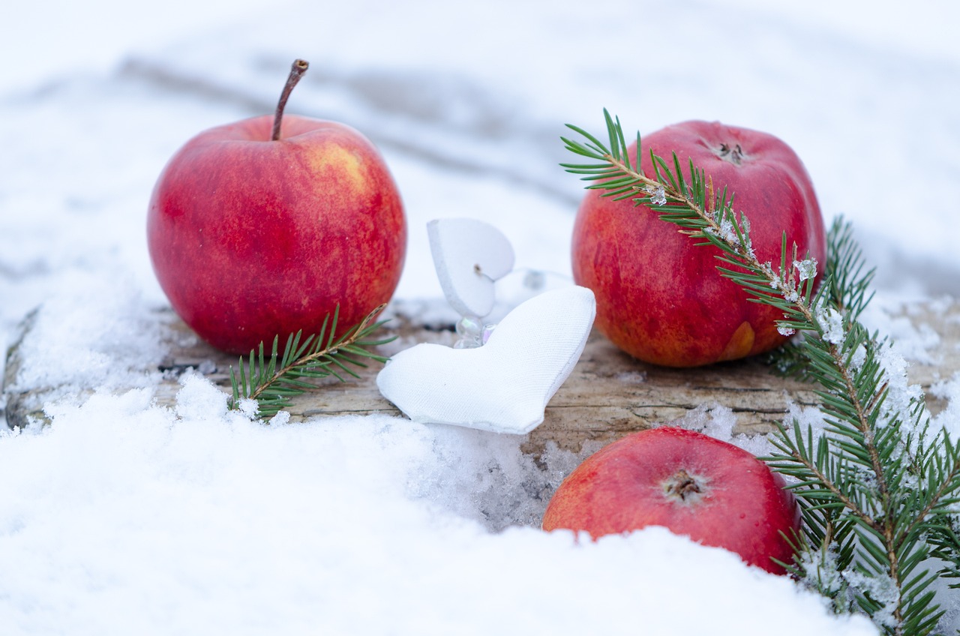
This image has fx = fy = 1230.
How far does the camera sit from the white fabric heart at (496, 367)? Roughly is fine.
32cm
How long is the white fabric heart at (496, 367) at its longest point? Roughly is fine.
5cm
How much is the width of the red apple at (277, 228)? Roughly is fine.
7cm
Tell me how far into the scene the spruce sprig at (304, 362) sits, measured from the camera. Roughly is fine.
34cm
